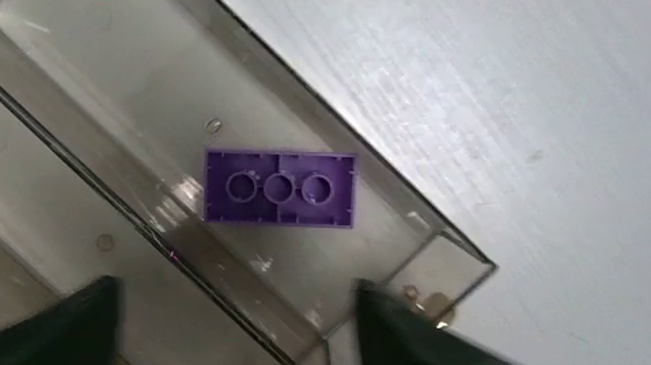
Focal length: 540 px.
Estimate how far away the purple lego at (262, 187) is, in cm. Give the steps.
Actual size ≈ 6.2 cm
Edges: (205, 185), (353, 191)
Size in pixels = sqrt((353 - 205)^2 + (191 - 185)^2) = 148 px
Depth = focal length * actual size / size in pixels = 540 * 6.2 / 148 = 22.6 cm
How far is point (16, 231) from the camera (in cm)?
26.5
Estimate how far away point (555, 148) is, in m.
0.236
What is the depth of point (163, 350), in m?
0.270
